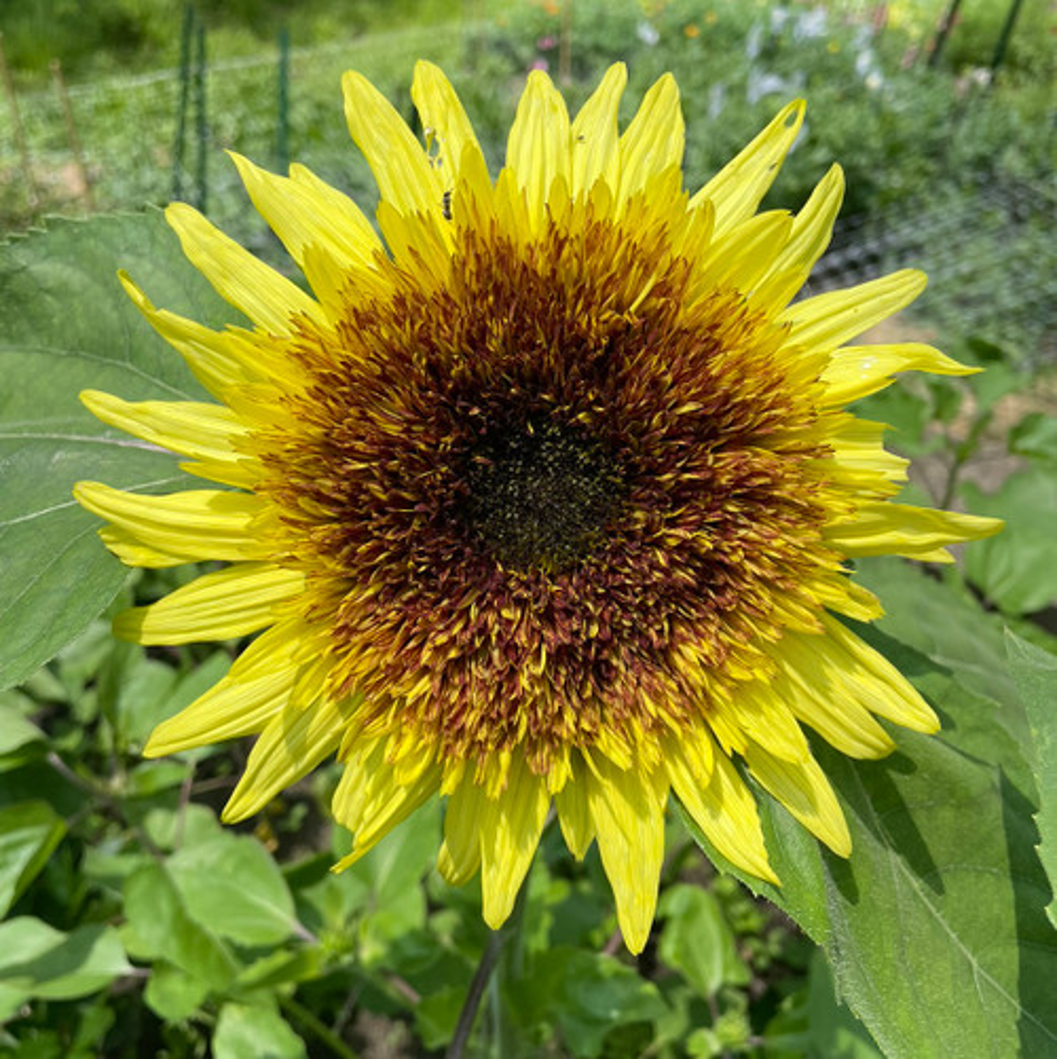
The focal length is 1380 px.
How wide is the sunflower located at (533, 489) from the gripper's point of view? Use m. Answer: Approx. 0.149 m.
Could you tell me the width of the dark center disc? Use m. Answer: Approx. 0.027 m.
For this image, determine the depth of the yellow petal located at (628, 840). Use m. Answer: Approx. 0.225 m.
